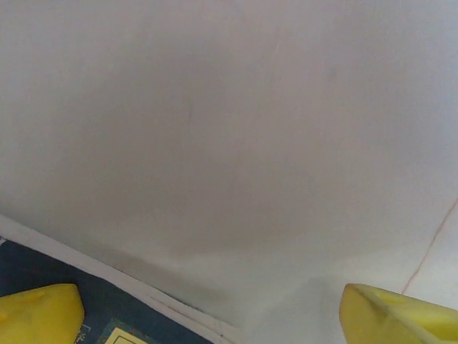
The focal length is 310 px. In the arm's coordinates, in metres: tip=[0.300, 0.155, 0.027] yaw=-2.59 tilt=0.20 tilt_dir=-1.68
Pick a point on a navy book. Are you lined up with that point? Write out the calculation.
Navy book: at (43, 270)
Going straight down, the gripper lands at: (206, 281)
Gap right in the image: about -0.050 m
Gap up in the image: about 0.008 m
Image right, in the arm's axes = (cos(yaw), sin(yaw)) = (cos(-2.59), sin(-2.59)) = (-0.852, -0.524)
Image up, in the arm's axes = (-sin(yaw), cos(yaw)) = (0.524, -0.852)
Move = gap right * image right + gap up * image up = -0.050 * (-0.852, -0.524) + 0.008 * (0.524, -0.852) = (0.047, 0.019) m
Goal = tip + move = (0.300, 0.155) + (0.047, 0.019) = (0.347, 0.174) m
Length of the move = sqrt(0.047^2 + 0.019^2) = 0.051 m
Lined up (within 0.02 m)? 0.051 >= 0.02, so no
